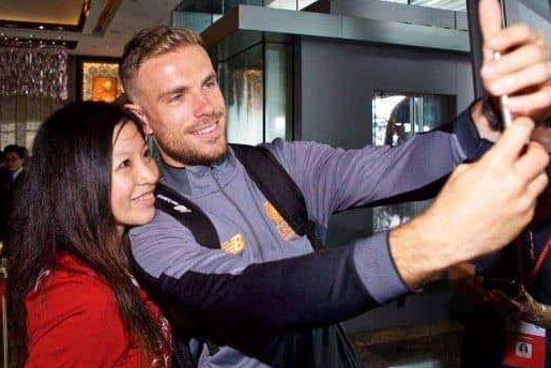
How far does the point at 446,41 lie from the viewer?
5.75 meters

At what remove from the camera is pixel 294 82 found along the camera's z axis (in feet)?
17.8

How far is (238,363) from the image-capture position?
57.2 inches

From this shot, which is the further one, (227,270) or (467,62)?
(467,62)

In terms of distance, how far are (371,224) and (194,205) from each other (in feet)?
14.4

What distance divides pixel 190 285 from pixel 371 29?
4.78 m

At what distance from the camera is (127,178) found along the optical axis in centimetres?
163

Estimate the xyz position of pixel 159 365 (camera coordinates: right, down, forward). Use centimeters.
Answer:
(-33, 52, 161)

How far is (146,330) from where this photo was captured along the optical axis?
5.10ft

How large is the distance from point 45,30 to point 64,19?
0.51m

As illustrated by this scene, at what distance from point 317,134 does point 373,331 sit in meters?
2.02

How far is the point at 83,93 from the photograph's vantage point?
16592 millimetres

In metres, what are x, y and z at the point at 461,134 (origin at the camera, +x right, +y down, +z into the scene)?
(0.39, -0.11, 1.21)

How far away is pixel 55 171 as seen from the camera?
161 cm

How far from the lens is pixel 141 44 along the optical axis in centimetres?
170

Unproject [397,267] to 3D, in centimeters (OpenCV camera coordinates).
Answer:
(17, 12, 78)

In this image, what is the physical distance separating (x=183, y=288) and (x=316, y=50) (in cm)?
458

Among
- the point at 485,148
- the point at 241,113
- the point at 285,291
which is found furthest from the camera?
the point at 241,113

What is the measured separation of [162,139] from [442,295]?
4.93m

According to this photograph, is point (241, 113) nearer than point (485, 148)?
No

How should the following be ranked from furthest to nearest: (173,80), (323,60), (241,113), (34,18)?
(34,18) > (241,113) > (323,60) > (173,80)

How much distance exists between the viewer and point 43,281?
1.47 meters

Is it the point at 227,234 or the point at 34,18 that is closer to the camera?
the point at 227,234
